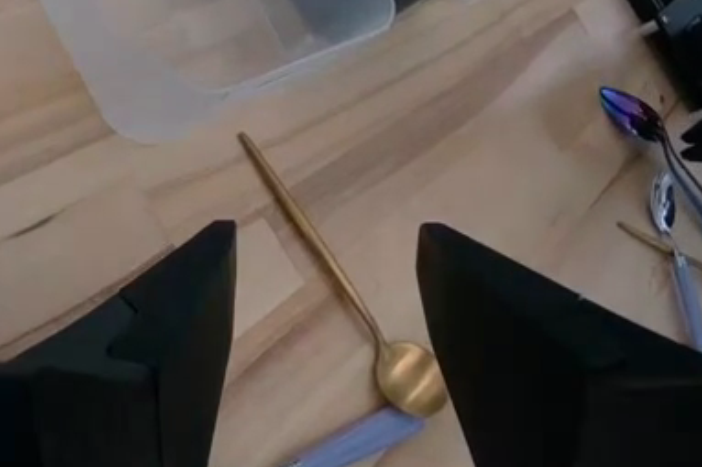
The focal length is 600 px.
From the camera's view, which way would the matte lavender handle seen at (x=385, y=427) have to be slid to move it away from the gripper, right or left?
Right.
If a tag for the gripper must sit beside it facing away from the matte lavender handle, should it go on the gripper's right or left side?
Left.
